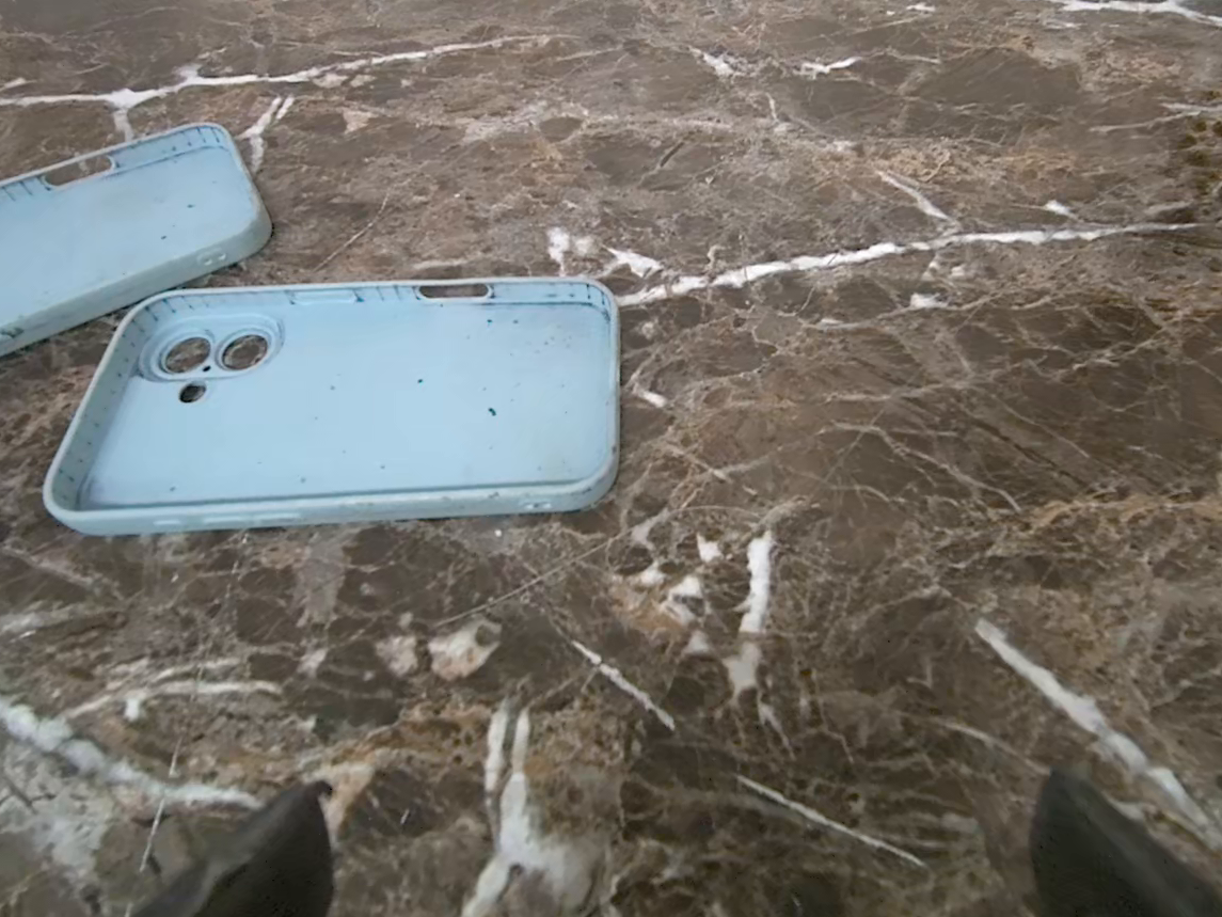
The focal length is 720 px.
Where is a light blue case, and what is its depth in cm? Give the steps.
Location: (422, 399)
Edge pixels: (75, 416), (617, 388)
Size in the image = √((617 − 75)² + (416 − 388)²) = 543 px
Real size ≈ 15.2 cm
Depth = focal length × real size / size in the image = 720 × 15.2 / 543 = 20.2 cm
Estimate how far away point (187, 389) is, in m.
0.216
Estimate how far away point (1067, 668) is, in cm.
16.5
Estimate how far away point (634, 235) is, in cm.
25.3
